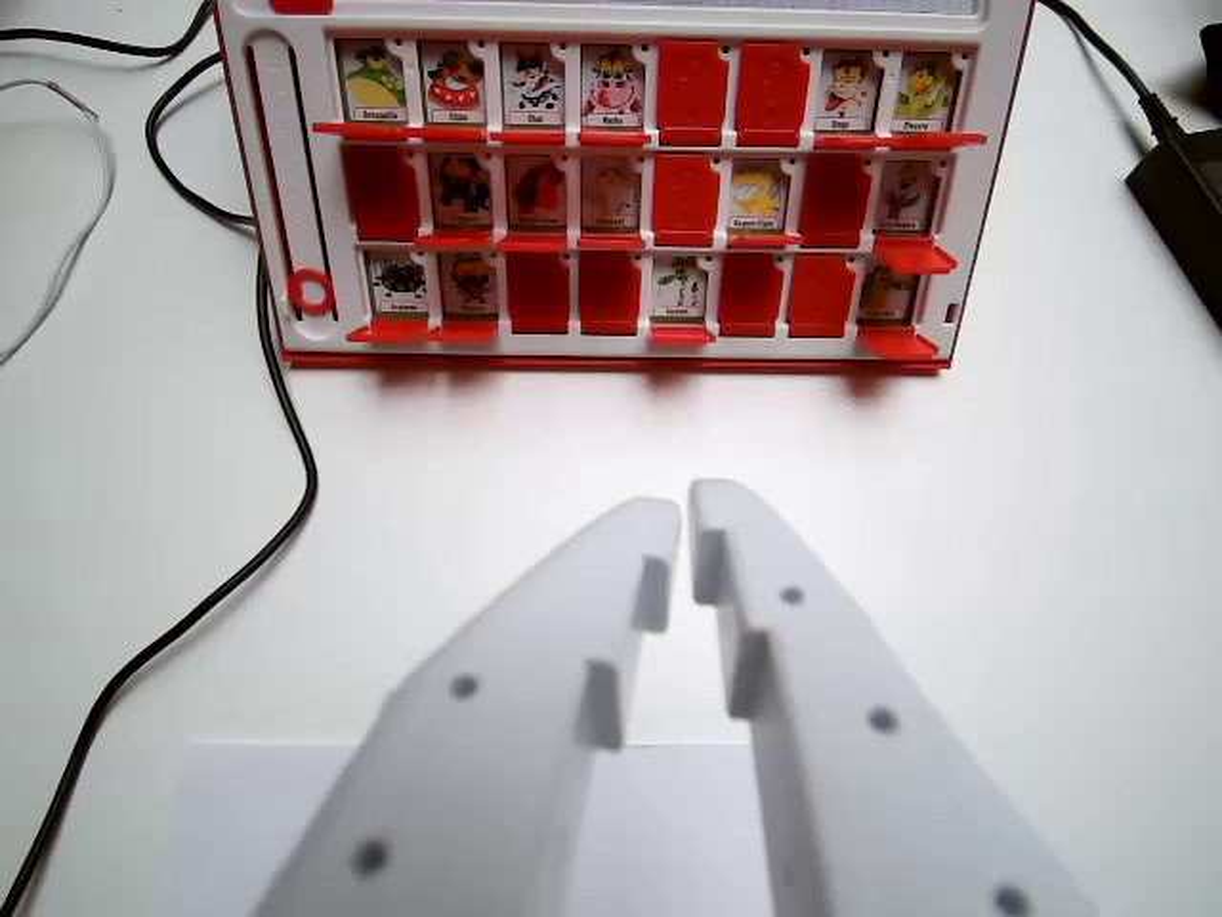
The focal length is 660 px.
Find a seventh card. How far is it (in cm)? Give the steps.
Position in the image: (848, 90)
Opposite edges: (821, 89), (878, 94)
Apparent span = √((878 - 821)² + (94 - 89)²) = 57 px
True span ≈ 2.3 cm
Distance from the camera = focal length · true span / apparent span = 660 · 2.3 / 57 = 26.6 cm
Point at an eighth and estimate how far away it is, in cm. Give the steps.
Position in the image: (927, 90)
Opposite edges: (898, 90), (955, 98)
Apparent span = √((955 - 898)² + (98 - 90)²) = 58 px
True span ≈ 2.4 cm
Distance from the camera = focal length · true span / apparent span = 660 · 2.4 / 58 = 27.3 cm
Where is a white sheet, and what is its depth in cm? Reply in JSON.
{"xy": [230, 820], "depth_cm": 22.5}
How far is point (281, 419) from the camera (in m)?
0.296
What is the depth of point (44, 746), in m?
0.233
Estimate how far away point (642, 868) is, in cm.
22.1
